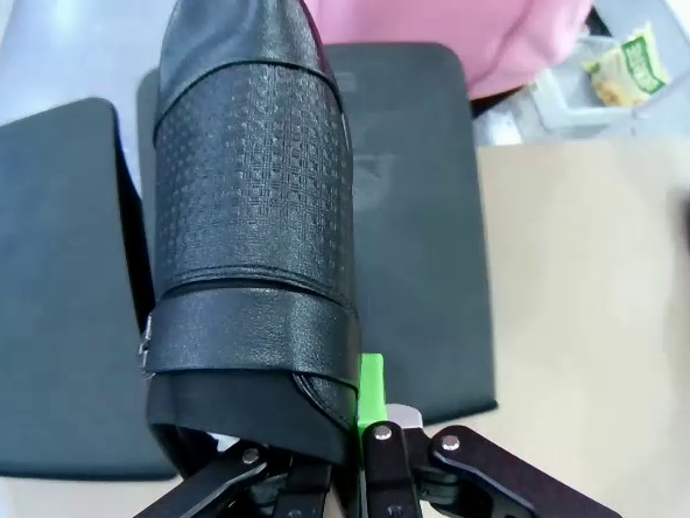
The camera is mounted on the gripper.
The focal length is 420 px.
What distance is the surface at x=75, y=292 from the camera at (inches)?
9.1 in
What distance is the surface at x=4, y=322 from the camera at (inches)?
8.7 in
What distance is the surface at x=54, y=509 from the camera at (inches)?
10.9 in
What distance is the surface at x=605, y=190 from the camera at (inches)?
15.3 in
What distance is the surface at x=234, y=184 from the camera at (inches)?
4.0 in
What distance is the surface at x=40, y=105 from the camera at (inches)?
47.7 in
